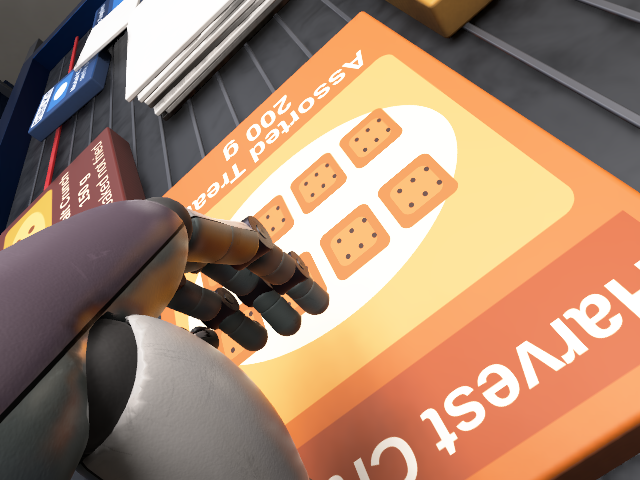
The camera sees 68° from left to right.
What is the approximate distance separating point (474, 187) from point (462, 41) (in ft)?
0.798

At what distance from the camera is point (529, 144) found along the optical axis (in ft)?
0.991

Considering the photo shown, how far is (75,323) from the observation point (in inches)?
2.93

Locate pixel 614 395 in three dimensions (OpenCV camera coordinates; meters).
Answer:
(0.129, 0.068, 0.209)

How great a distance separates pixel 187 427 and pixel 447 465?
0.640ft

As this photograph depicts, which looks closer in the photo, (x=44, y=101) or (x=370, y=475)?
(x=370, y=475)

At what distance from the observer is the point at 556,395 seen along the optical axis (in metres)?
0.223

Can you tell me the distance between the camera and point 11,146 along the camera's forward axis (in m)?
1.335

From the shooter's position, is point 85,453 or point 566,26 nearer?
point 85,453

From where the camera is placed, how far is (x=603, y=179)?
0.262m

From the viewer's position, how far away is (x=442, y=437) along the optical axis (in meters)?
0.243

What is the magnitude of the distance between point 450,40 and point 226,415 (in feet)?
1.634

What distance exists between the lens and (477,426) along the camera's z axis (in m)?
0.236

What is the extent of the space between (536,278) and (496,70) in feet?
0.830

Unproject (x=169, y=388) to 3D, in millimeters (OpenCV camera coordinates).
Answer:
(-25, 24, 78)

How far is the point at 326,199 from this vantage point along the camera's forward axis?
392 mm

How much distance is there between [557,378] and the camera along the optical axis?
0.741ft

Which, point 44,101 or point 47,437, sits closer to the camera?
point 47,437

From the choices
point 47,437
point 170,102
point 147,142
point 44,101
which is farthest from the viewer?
point 44,101

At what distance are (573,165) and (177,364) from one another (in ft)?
0.878

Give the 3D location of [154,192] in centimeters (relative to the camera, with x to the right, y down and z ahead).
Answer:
(-25.4, -7.3, 73.3)

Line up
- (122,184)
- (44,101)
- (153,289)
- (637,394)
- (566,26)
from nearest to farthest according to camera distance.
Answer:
(153,289), (637,394), (566,26), (122,184), (44,101)

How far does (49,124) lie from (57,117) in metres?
0.031
